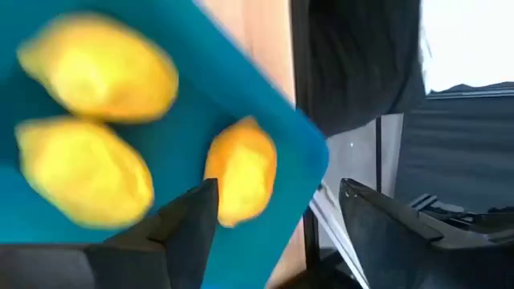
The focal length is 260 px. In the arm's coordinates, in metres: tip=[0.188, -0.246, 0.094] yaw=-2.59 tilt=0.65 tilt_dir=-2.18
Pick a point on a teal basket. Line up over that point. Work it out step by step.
Teal basket: pixel (226, 93)
Going straight down, the gripper lands at: (205, 164)
Gap right in the picture ~ 0.025 m
Gap up in the picture ~ 0.049 m
Picture right, in the arm's axes = (cos(yaw), sin(yaw)) = (cos(-2.59), sin(-2.59)) = (-0.852, -0.524)
Picture up, in the arm's axes = (-sin(yaw), cos(yaw)) = (0.524, -0.852)
Move = gap right * picture right + gap up * picture up = 0.025 * (-0.852, -0.524) + 0.049 * (0.524, -0.852) = (0.004, -0.055) m
Goal = tip + move = (0.188, -0.246) + (0.004, -0.055) = (0.192, -0.301) m
Distance to move = sqrt(0.004**2 + (-0.055)**2) = 0.055 m
Lined up already (within 0.02 m)? 0.055 >= 0.02, so no
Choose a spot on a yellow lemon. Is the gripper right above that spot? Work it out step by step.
Yellow lemon: pixel (84, 169)
Going straight down, the gripper lands at: (205, 164)
Gap right in the picture ~ -0.069 m
Gap up in the picture ~ 0.007 m
Picture right, in the arm's axes = (cos(yaw), sin(yaw)) = (cos(-2.59), sin(-2.59)) = (-0.852, -0.524)
Picture up, in the arm's axes = (-sin(yaw), cos(yaw)) = (0.524, -0.852)
Move = gap right * picture right + gap up * picture up = -0.069 * (-0.852, -0.524) + 0.007 * (0.524, -0.852) = (0.062, 0.030) m
Goal = tip + move = (0.188, -0.246) + (0.062, 0.030) = (0.250, -0.216) m
Distance to move = sqrt(0.062**2 + 0.030**2) = 0.069 m
Lined up (within 0.02 m)? 0.069 >= 0.02, so no
